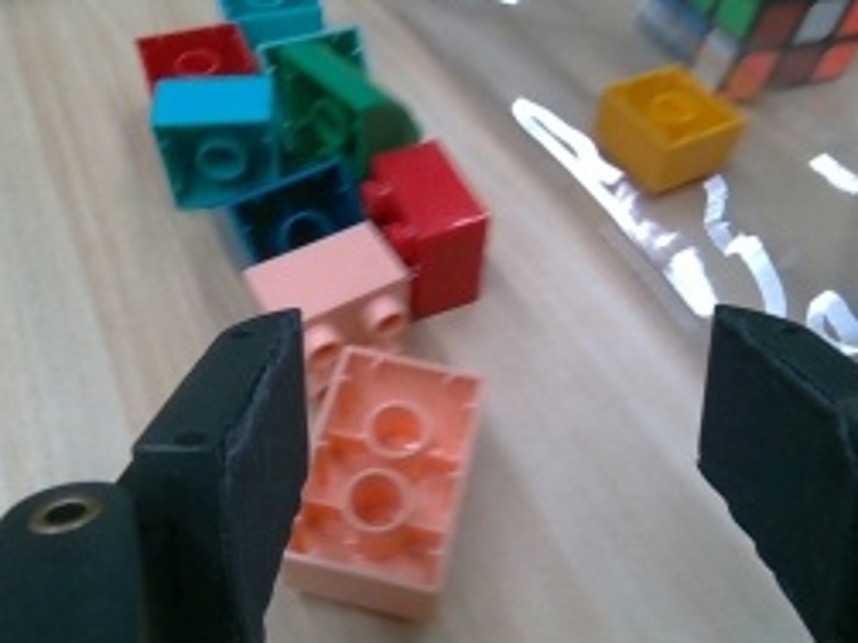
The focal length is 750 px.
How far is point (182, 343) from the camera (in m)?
0.189
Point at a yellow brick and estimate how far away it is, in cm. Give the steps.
Location: (668, 121)
Edge pixels: (623, 83), (712, 172)
Size in the image = sqrt((712 - 623)**2 + (172 - 83)**2) = 126 px
Real size ~ 3.9 cm
Depth = focal length * real size / size in the image = 750 * 3.9 / 126 = 23.2 cm
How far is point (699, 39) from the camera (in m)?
0.260
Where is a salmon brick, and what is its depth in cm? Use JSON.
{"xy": [387, 477], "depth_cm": 14.6}
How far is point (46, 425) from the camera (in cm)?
17.3
